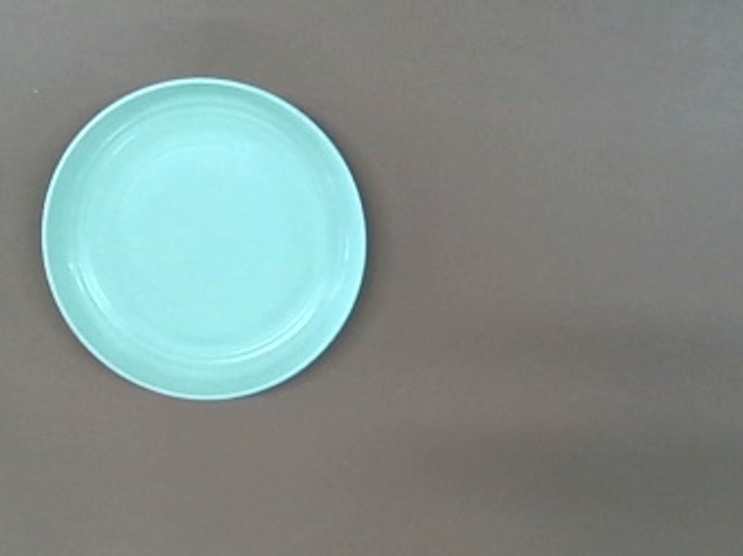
The blue plate at pixel (201, 219) measures 19.7 cm across.
The distance between the camera and the blue plate at pixel (201, 219) comes out to 54.0 cm.
